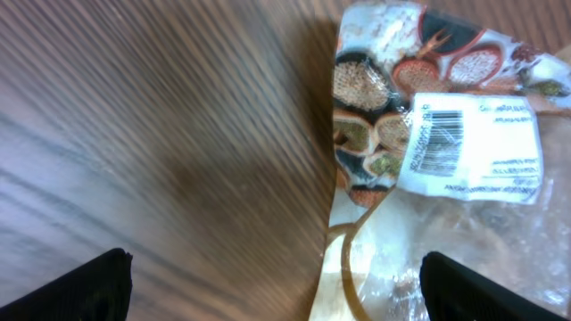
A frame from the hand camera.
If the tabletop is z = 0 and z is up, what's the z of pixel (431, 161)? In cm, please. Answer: It's 4.7 centimeters up.
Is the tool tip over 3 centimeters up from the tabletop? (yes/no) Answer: yes
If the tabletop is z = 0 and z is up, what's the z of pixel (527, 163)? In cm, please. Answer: It's 5.7 centimeters up.
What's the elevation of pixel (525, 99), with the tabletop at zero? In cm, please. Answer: It's 4.8 centimeters up.
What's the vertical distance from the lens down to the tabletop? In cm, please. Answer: The camera is at 12.7 centimeters.
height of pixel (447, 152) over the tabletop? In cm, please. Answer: Its height is 5.0 centimeters.
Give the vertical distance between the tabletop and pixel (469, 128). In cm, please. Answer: Its height is 5.1 centimeters.
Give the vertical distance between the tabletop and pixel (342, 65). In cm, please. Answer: It's 3.9 centimeters up.
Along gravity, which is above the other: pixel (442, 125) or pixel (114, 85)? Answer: Pixel (442, 125) is higher.
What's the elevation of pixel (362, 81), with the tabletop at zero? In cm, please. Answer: It's 4.2 centimeters up.
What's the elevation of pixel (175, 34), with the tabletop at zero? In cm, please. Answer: It's 0.0 centimeters up.
